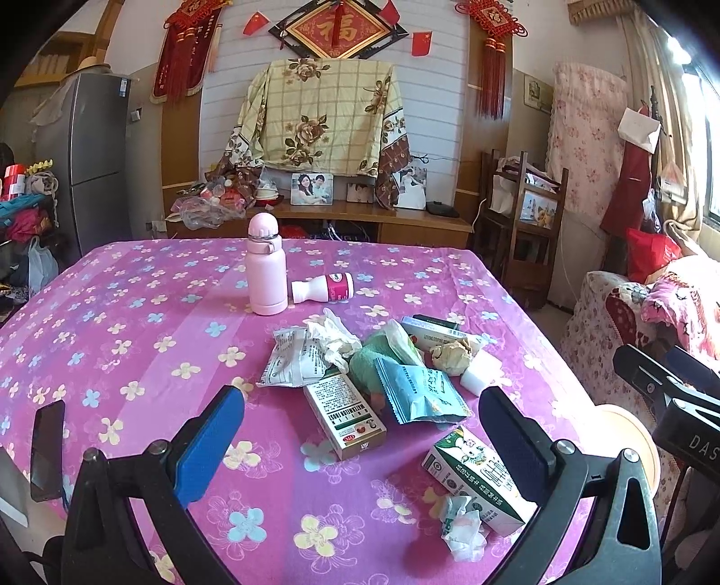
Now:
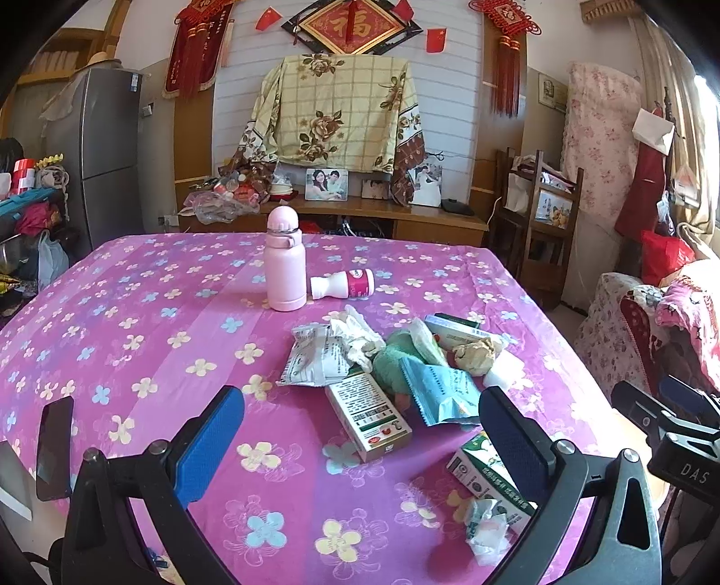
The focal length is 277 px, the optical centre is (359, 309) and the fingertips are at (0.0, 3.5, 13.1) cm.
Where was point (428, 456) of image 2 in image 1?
[403, 454]
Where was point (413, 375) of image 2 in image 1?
[386, 375]
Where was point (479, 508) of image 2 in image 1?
[454, 504]
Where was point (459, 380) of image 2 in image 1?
[433, 379]
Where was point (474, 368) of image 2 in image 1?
[451, 368]
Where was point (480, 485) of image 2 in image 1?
[455, 482]
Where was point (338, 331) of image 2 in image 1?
[315, 334]
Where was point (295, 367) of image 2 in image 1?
[274, 369]
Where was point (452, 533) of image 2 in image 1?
[428, 529]
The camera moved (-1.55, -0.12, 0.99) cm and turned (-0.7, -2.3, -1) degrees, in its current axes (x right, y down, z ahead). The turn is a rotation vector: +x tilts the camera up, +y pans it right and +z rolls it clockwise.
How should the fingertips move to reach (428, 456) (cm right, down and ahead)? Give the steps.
In image 1: (403, 454)
Lens distortion: too large to triangulate
Depth by eye ≈ 24.4 cm
Right of the camera ≈ 6.9 cm
Down from the camera ≈ 14.8 cm
From the fingertips = (right, down, depth) - fingertips = (6.9, 14.8, 24.4) - (0.0, 3.5, 13.1) = (6.9, 11.3, 11.3) cm
Between the fingers? no
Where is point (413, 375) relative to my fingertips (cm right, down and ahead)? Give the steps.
In image 1: (386, 375)
Lens distortion: small
With the camera's turn undone = (386, 375) rotated by (0.7, 2.3, 1) degrees = (396, 372)
Parallax in x = 396 - 413 = -17 px
Pixels from centre = 396 - 359 = 37 px
Depth = (focal length × move right - pixels from centre × move ahead) / parallax = (277 × (-1.55) - 37 × 0.99) / (-17) = (-429.35 - 36.63) / (-17) = -465.98 / (-17) = 27.4 cm
Right of the camera ≈ 5.5 cm
Down from the camera ≈ 6.8 cm
From the fingertips = (right, down, depth) - fingertips = (5.5, 6.8, 27.4) - (0.0, 3.5, 13.1) = (5.5, 3.3, 14.3) cm
Between the fingers? no
